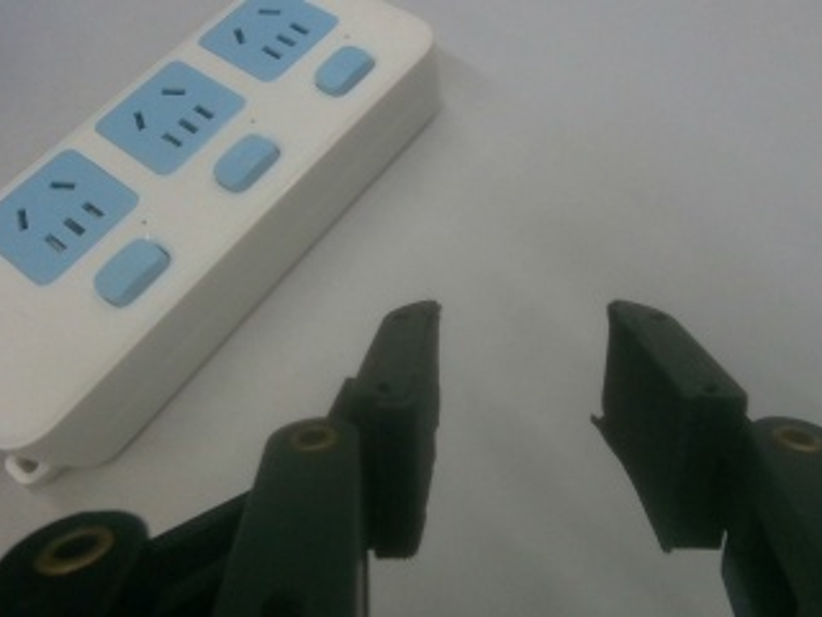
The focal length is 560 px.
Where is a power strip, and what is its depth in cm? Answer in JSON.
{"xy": [109, 263], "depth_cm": 14.4}
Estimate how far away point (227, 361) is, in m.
0.165
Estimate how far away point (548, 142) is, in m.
0.193
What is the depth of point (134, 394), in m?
0.146
